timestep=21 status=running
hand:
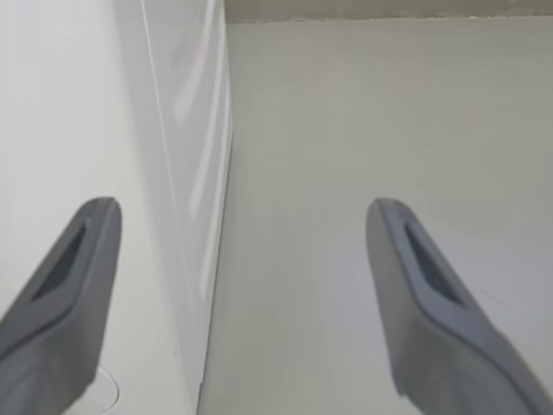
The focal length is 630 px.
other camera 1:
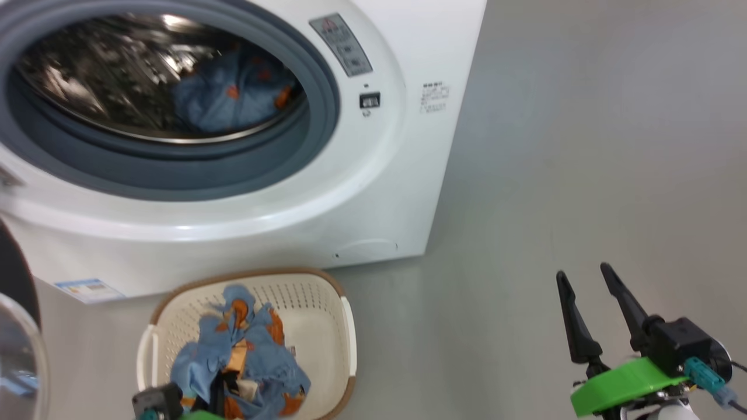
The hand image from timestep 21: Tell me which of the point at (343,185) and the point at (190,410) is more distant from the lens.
point at (343,185)
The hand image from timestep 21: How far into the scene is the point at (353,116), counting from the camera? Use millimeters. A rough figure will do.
813
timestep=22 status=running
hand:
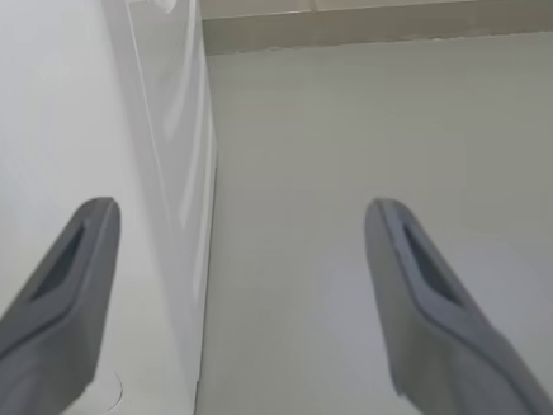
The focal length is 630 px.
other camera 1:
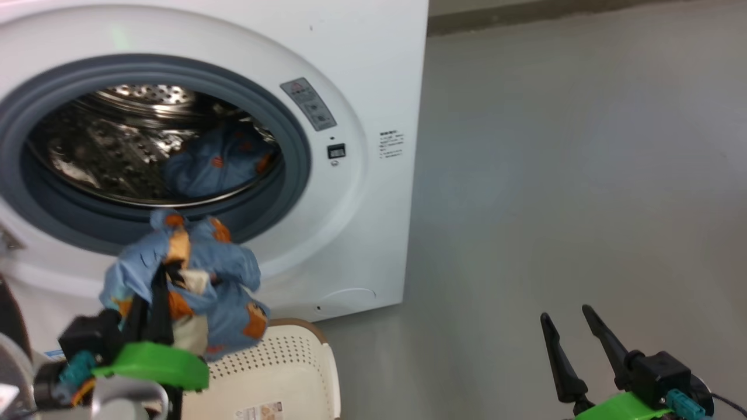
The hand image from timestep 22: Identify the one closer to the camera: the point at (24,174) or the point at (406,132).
point at (24,174)
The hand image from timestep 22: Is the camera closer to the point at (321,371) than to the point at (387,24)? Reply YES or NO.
YES
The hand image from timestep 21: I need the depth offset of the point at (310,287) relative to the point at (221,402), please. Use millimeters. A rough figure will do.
85
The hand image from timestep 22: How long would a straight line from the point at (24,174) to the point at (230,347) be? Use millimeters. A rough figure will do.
314
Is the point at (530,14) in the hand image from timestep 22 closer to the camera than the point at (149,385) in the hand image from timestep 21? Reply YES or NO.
NO
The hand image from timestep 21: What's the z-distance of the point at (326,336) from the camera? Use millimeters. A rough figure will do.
580
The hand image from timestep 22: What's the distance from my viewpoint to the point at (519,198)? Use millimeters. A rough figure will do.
755
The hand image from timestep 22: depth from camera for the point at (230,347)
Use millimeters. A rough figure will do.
617
